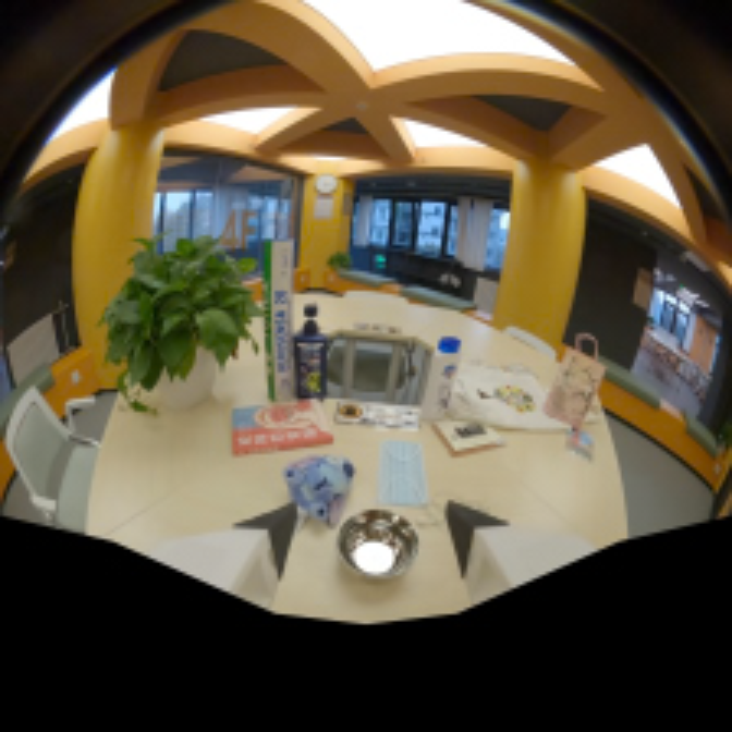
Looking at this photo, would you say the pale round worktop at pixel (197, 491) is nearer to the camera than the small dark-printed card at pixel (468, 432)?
Yes
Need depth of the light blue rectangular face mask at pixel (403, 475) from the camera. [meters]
I'd say 0.516 m.
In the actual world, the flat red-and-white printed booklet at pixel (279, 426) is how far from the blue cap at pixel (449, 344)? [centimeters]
It comes to 40.8 cm.
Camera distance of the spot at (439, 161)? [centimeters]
269.6 cm from the camera.
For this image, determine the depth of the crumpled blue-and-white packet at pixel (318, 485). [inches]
That's 15.8 in.
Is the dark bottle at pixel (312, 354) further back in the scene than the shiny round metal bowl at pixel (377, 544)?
Yes
